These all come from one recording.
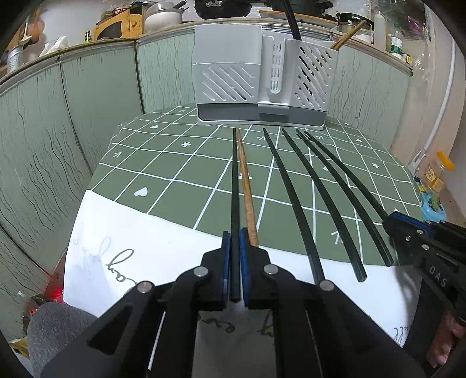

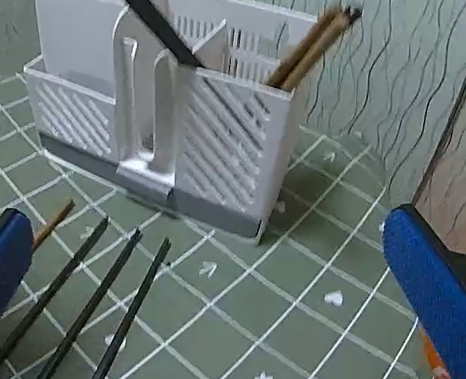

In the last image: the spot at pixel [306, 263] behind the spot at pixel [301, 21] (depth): 6.9 centimeters.
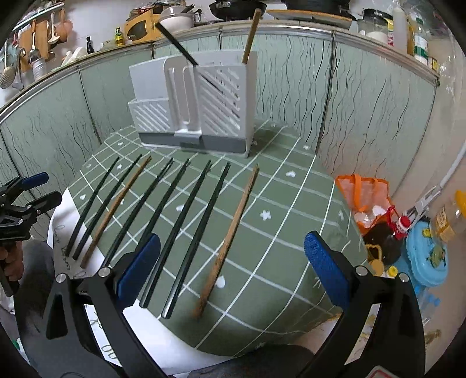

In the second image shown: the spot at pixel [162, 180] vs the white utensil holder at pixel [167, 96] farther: The spot at pixel [162, 180].
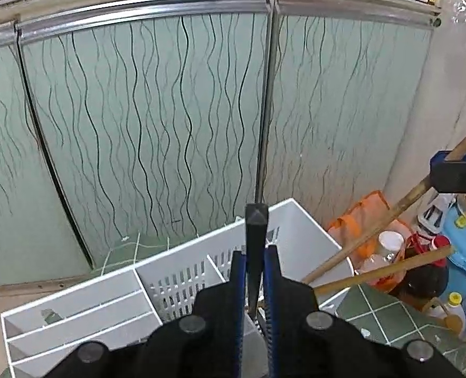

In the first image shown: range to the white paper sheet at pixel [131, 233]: 13.3 centimeters.
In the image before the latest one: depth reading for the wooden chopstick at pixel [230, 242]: 19.9 centimeters.
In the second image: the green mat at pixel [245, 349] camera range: 31.6 centimeters.
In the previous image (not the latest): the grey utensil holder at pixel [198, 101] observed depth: 26.1 centimeters.
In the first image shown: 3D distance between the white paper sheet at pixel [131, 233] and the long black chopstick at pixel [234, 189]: 10.5 centimeters.
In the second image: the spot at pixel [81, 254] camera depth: 35.0 centimeters.
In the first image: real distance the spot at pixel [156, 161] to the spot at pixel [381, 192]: 29.6 centimeters.
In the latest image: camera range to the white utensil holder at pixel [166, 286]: 23.9 centimeters.
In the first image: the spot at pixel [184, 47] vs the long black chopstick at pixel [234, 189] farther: The spot at pixel [184, 47].
